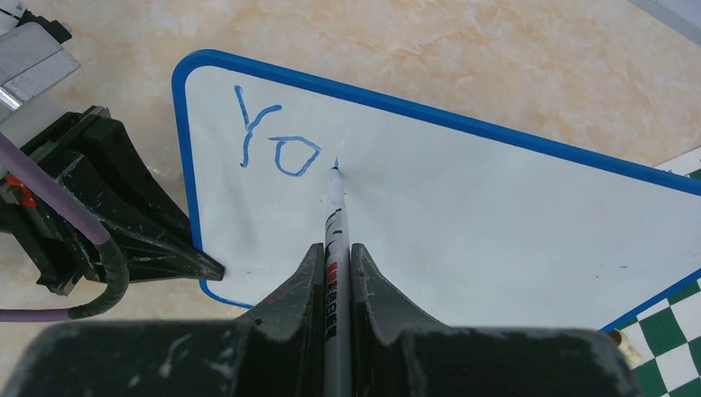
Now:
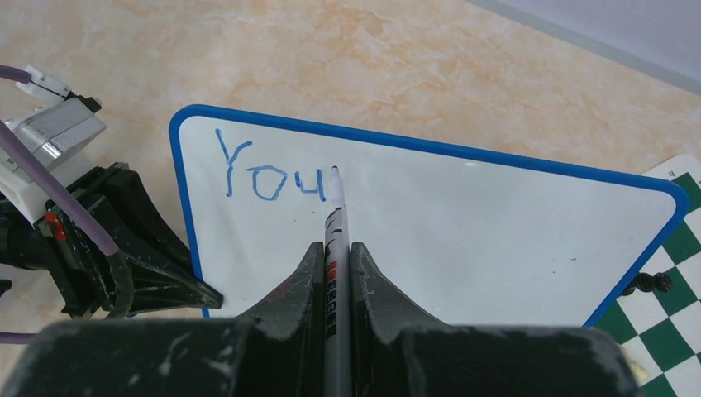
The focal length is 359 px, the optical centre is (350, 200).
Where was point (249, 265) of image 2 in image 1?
[258, 241]
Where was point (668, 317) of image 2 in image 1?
[669, 306]
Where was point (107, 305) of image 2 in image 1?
[92, 275]
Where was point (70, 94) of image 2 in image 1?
[26, 15]
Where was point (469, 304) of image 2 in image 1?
[497, 297]
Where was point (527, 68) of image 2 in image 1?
[574, 26]
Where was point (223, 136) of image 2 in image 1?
[244, 94]
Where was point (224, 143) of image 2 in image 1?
[244, 104]
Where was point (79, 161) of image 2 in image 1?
[45, 104]
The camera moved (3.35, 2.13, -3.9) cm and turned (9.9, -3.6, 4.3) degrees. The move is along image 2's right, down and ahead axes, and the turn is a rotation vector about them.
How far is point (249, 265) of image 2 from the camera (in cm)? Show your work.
Same point in image 1: (258, 241)
Lens distortion: small
Corrected for the turn = (258, 241) rotated by (-9.9, 3.6, -4.3) degrees = (285, 311)
Shift in y = 311 - 265 = 46 px
Pixels from centre = 311 - 200 = 111 px
Depth = (focal length * move down - pixels from centre * move ahead) / shift = (359 * 2.13 - 111 * (-3.9)) / 46 = (764.67 - (-432.9)) / 46 = 1197.57 / 46 = 26.0 cm
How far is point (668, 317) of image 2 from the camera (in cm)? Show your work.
Same point in image 1: (669, 306)
Lens distortion: small
Corrected for the turn = (669, 306) rotated by (-9.9, 3.6, -4.3) degrees = (746, 358)
Shift in x = 746 - 668 = 78 px
Pixels from centre = 746 - 350 = 396 px
Depth = (focal length * move right - pixels from centre * move ahead) / shift = (359 * 3.35 - 396 * (-3.9)) / 78 = (1202.65 - (-1544.4)) / 78 = 2747.05 / 78 = 35.2 cm
